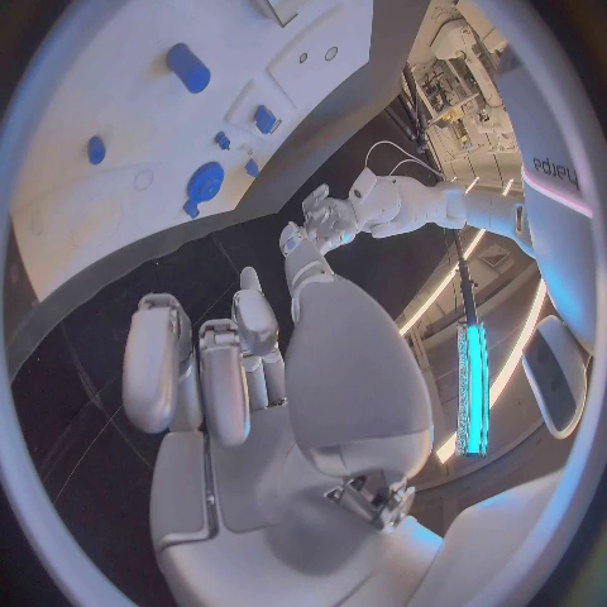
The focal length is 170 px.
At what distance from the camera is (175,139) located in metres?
0.114

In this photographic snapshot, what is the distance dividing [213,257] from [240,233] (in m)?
0.167

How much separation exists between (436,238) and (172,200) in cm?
165.9

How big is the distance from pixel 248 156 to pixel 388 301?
1231 millimetres

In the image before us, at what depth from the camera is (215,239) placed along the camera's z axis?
2.522ft

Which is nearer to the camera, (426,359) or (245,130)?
(245,130)

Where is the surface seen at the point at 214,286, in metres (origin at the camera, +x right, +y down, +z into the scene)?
(-0.406, -0.066, 0.765)

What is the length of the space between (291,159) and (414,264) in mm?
1195

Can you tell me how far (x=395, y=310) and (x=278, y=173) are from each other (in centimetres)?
119.4

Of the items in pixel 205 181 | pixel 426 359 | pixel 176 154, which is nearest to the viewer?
pixel 176 154

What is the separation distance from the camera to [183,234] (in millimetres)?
278

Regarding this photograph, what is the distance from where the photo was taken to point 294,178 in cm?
53.1

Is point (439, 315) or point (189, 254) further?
point (439, 315)

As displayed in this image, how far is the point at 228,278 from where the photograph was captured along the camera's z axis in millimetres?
828

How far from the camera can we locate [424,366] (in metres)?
2.046

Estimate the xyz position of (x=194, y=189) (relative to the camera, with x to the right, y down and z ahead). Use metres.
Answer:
(-0.143, -0.126, 0.189)

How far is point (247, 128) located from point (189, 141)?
8.3cm

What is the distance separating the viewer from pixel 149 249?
0.699ft

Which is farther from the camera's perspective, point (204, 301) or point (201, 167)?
point (204, 301)

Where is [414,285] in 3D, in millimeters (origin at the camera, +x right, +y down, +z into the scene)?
(940, -119, 1191)

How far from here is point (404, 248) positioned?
108.4cm

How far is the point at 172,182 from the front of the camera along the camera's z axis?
0.520ft

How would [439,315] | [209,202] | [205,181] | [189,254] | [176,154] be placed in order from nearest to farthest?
[176,154], [205,181], [209,202], [189,254], [439,315]
